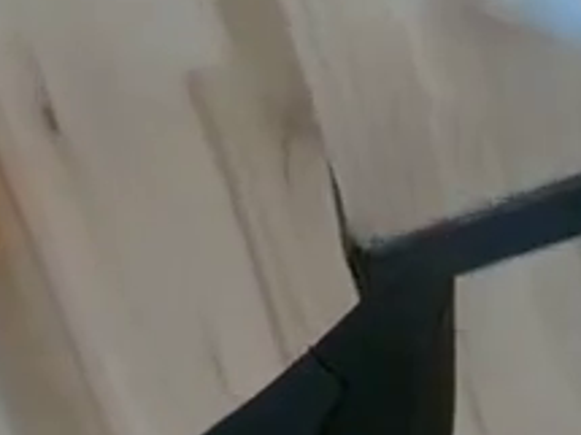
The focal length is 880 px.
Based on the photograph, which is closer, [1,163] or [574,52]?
[574,52]

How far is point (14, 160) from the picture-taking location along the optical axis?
1.176 ft

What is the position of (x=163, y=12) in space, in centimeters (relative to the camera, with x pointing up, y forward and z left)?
(7.9, 34.3, 4.7)

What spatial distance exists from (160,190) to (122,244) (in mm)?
27

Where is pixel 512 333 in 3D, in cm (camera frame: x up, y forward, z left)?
(-5.0, 37.7, -9.6)

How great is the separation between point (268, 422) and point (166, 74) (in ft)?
0.97

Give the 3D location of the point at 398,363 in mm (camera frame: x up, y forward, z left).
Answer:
(-12, 74, -9)

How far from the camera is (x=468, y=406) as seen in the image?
38.5 cm

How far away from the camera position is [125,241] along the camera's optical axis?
1.203 feet

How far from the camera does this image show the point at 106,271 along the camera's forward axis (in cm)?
37.0

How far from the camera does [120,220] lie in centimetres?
36.4

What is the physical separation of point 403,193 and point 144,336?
0.641 ft

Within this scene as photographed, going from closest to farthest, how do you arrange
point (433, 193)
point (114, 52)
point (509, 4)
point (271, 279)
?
point (509, 4) < point (433, 193) < point (114, 52) < point (271, 279)

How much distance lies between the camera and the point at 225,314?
1.229 ft

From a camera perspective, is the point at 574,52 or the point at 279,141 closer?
the point at 574,52

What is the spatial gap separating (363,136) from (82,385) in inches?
8.65

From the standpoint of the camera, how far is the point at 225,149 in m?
0.36

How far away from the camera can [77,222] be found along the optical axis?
36.5 centimetres

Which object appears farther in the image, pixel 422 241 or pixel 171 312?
pixel 171 312

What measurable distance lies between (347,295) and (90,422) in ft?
0.38

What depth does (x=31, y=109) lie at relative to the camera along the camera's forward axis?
35.3 centimetres

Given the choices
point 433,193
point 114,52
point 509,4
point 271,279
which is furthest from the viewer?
point 271,279

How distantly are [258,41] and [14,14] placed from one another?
90mm
